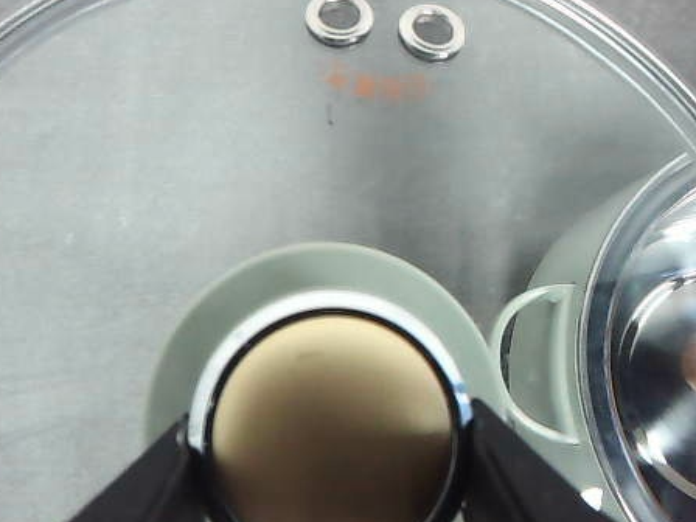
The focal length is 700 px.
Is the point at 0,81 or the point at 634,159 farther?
the point at 634,159

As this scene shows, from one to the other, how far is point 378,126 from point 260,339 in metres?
0.394

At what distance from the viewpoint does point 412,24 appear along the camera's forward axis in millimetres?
486

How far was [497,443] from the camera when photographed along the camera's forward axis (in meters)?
0.108

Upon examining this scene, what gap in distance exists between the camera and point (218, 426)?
11.0 centimetres

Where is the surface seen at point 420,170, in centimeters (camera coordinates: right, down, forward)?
(5.0, -6.2, 48.3)

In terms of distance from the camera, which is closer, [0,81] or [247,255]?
[0,81]

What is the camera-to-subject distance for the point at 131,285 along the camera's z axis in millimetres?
465

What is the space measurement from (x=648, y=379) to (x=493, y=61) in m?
0.238

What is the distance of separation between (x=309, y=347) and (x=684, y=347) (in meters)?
0.371

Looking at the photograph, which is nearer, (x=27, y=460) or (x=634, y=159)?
(x=27, y=460)

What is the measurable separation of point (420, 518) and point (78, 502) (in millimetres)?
383

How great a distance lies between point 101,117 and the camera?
493mm

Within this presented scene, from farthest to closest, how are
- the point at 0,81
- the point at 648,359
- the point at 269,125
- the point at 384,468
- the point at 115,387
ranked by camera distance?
the point at 269,125 > the point at 115,387 > the point at 648,359 > the point at 0,81 > the point at 384,468

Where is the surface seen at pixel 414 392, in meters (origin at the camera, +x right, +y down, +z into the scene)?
(0.010, 0.021, 0.112)

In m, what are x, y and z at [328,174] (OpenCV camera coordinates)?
(-0.013, -0.059, 0.482)

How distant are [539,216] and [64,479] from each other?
34.6cm

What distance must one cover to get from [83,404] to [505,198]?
1.004 feet

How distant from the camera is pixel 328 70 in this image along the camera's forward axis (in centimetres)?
49.8

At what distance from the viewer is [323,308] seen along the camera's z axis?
0.379 ft

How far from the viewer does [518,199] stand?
47.8 centimetres

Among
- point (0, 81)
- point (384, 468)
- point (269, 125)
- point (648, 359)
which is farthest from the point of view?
point (269, 125)

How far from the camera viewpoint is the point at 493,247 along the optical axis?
470mm
